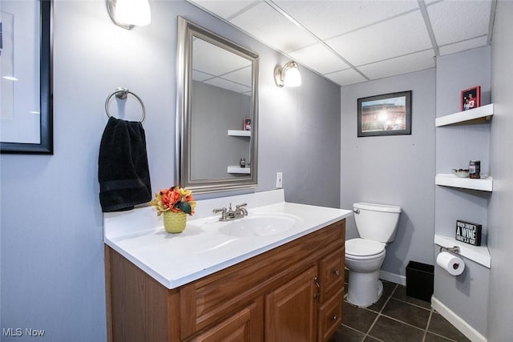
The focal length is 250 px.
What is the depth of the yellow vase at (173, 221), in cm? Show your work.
Edges: (163, 221), (186, 221)
Physical size ≈ 10.6 cm
Apparent size = 186 − 163 = 23 px
Distance = focal length × physical size / apparent size = 250 × 10.6 / 23 = 115.2 cm
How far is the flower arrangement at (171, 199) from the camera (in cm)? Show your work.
Edges: (151, 201), (195, 201)
Physical size ≈ 19.6 cm
Apparent size = 195 − 151 = 44 px
Distance = focal length × physical size / apparent size = 250 × 19.6 / 44 = 111.4 cm
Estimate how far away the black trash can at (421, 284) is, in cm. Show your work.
Edges: (419, 262), (419, 299)
Physical size ≈ 32.8 cm
Apparent size = 299 − 262 = 37 px
Distance = focal length × physical size / apparent size = 250 × 32.8 / 37 = 221.6 cm
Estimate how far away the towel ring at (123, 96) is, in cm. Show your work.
Edges: (104, 106), (145, 106)
Physical size ≈ 17.9 cm
Apparent size = 145 − 104 = 41 px
Distance = focal length × physical size / apparent size = 250 × 17.9 / 41 = 109.1 cm
